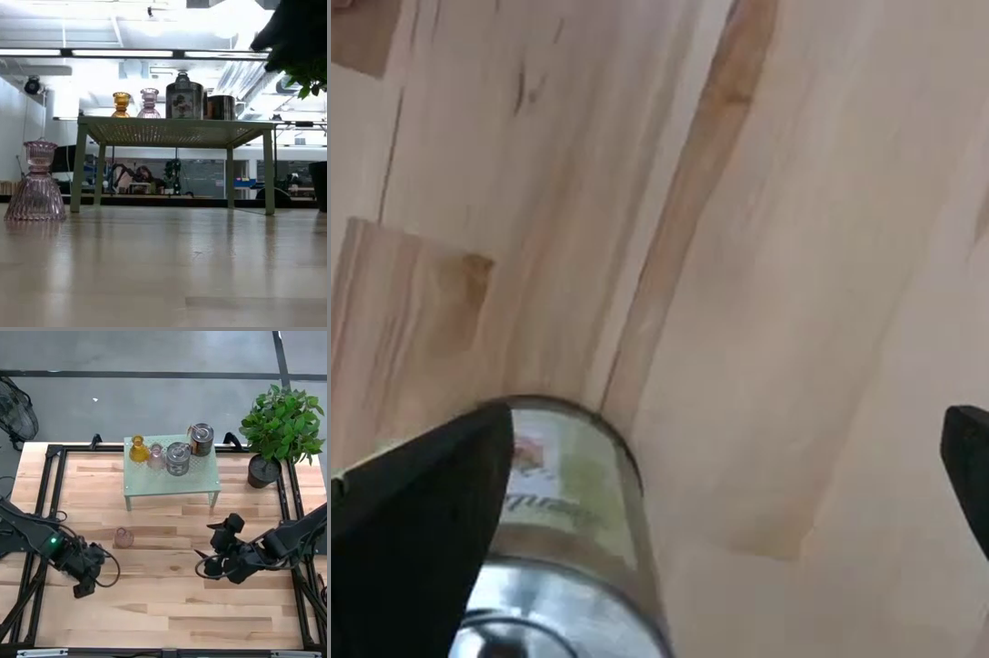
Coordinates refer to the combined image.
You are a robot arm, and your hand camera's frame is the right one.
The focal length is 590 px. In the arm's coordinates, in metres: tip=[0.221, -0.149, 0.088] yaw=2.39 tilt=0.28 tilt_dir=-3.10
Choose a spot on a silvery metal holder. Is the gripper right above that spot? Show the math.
Silvery metal holder: pixel (562, 530)
Spot straight below the gripper: (649, 355)
Gap right in the picture ≈ -0.030 m
Gap up in the picture ≈ -0.027 m
Picture right, in the arm's axes = (cos(yaw), sin(yaw)) = (cos(2.39), sin(2.39)) = (-0.731, 0.683)
Picture up, in the arm's axes = (-sin(yaw), cos(yaw)) = (-0.683, -0.731)
Move = gap right × picture right + gap up × picture up = -0.030 × (-0.731, 0.683) + (-0.027) × (-0.683, -0.731) = (0.040, -0.001) m
Goal = tip + move = (0.221, -0.149) + (0.040, -0.001) = (0.261, -0.150) m
Length of the move = √(0.040² + (-0.001)²) = 0.040 m
Lined up (within 0.02 m)? 0.040 ≥ 0.02, so no
